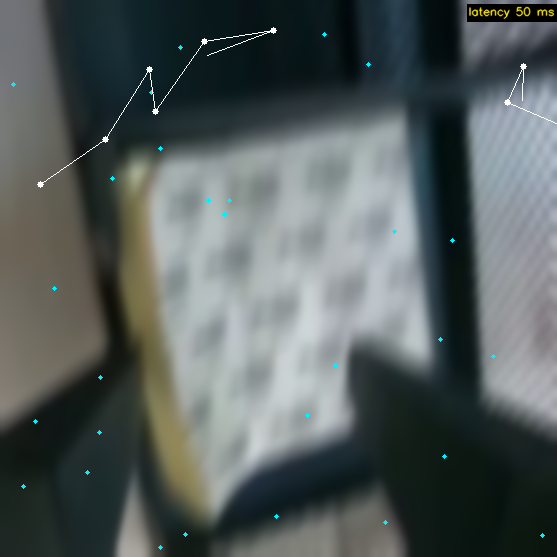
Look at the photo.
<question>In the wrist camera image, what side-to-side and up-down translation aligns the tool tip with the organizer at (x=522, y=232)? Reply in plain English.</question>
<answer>The move is 8.7 cm to the right and 1.5 cm up.</answer>
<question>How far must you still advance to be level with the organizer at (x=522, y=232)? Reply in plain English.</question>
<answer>5.5 cm more.</answer>
